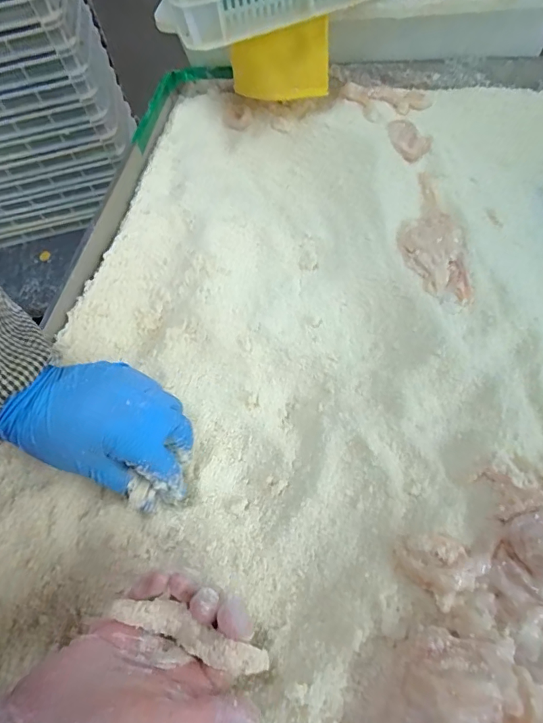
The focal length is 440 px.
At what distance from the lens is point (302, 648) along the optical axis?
0.301 metres

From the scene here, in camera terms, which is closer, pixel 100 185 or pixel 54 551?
pixel 54 551

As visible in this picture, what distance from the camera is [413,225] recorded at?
471mm

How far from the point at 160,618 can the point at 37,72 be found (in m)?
1.290

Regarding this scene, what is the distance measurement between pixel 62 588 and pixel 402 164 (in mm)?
551

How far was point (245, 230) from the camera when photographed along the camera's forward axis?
1.619 ft

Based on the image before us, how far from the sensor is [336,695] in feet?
0.913

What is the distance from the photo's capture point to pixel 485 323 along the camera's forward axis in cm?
40.5

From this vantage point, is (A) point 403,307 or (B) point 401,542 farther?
(A) point 403,307

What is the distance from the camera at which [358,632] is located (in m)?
0.290

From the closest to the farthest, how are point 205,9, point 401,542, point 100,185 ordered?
point 401,542 < point 205,9 < point 100,185

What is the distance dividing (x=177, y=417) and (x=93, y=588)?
0.151 meters

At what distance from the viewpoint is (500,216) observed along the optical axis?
49.4 centimetres

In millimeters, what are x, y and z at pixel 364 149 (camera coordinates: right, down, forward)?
(112, -256, 529)

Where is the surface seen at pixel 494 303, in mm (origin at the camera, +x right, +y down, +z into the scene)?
(209, -54, 412)

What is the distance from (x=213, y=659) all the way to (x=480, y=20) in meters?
0.691

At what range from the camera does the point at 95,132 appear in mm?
1249

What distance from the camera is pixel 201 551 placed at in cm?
34.2

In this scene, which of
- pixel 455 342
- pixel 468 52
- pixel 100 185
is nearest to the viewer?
pixel 455 342

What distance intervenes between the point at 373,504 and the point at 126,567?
205 mm

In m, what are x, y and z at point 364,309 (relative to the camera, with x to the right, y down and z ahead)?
(0.095, -0.054, 0.449)

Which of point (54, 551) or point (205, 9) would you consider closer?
point (54, 551)

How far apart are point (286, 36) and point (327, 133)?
0.118m
